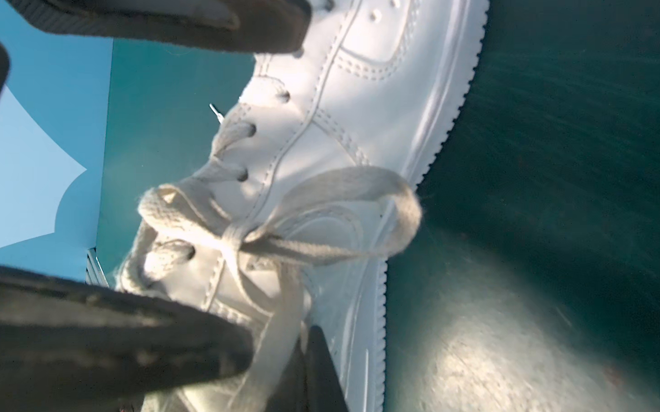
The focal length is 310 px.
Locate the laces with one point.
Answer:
(331, 211)

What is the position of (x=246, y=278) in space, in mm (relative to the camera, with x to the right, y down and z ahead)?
(-24, 18, 85)

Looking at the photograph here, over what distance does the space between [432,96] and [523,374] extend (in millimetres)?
97

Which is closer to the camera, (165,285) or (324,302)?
(165,285)

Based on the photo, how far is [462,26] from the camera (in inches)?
4.05

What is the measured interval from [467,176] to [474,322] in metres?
0.054

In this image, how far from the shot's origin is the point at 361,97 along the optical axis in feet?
0.297

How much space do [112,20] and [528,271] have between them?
0.495 feet

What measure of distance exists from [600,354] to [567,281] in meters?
0.020

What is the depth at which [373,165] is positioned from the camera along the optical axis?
10.0cm

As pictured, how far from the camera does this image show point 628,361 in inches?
4.17

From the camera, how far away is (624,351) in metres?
0.106

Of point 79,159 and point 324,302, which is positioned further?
point 79,159

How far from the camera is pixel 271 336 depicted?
0.085 m

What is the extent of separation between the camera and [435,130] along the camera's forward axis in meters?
0.118

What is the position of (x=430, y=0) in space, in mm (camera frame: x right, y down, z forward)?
(30, -59, 91)

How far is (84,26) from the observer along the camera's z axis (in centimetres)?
7.1
